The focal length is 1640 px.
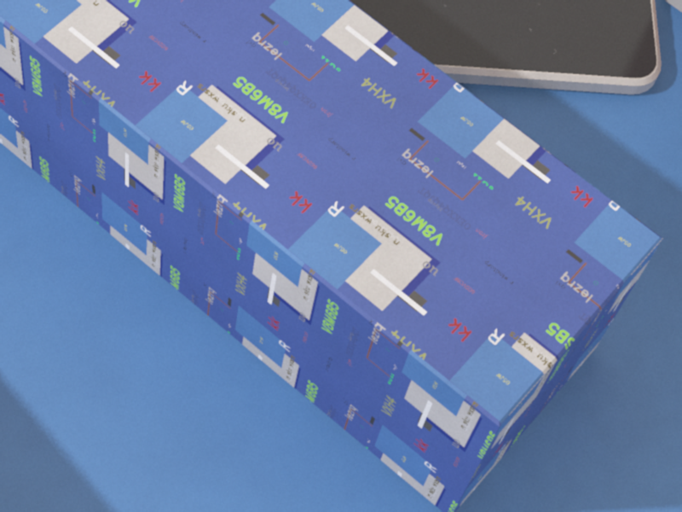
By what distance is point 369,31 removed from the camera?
0.45 meters

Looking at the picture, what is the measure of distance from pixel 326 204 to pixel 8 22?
100 mm

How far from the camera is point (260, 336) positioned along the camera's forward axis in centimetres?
47.1

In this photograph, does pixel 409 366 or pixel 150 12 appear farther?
pixel 150 12

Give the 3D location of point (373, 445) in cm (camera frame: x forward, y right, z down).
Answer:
(46.9, 0.9, 5.4)

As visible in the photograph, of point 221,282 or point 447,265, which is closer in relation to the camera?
point 447,265

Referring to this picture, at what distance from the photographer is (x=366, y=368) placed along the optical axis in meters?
0.43

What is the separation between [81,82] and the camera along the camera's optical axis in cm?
43.6

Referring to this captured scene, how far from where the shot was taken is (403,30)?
0.53 meters

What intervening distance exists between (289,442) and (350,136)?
0.309 feet

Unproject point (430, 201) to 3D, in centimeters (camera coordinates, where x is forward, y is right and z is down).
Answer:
(43.1, 2.4, -1.4)

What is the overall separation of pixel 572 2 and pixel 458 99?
0.12 metres

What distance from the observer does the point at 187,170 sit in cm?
42.8

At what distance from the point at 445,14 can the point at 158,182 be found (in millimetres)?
139

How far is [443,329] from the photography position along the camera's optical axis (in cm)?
41.4

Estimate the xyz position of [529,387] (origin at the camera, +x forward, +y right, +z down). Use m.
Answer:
(0.410, 0.047, 0.033)

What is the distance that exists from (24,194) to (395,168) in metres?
0.13

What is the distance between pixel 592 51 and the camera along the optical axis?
53.9 cm

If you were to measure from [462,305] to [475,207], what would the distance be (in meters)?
0.03

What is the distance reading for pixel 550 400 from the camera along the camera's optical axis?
48.7 cm
